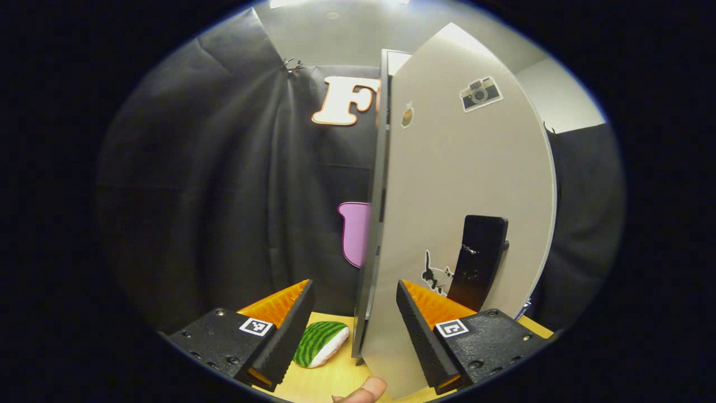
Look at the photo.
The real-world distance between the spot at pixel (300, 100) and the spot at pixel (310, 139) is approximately 23.5 cm.
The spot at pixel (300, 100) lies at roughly 61.2 cm from the camera.
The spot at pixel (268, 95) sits 50.8 cm from the camera.
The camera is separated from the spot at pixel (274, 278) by 58.6 cm.
